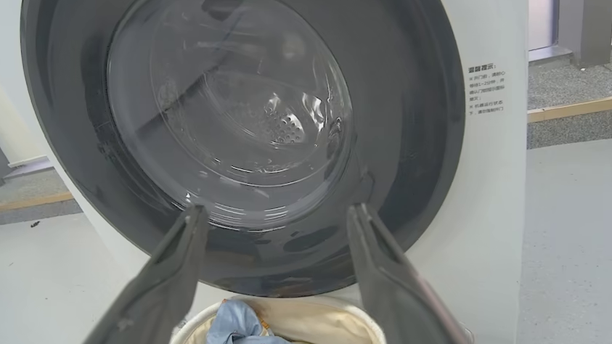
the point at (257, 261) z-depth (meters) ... 0.461
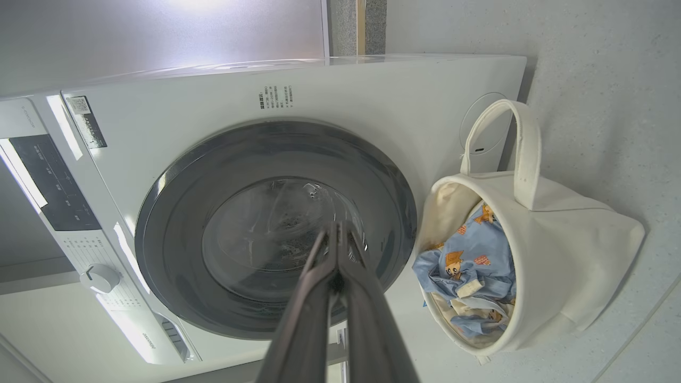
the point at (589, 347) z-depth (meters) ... 0.339
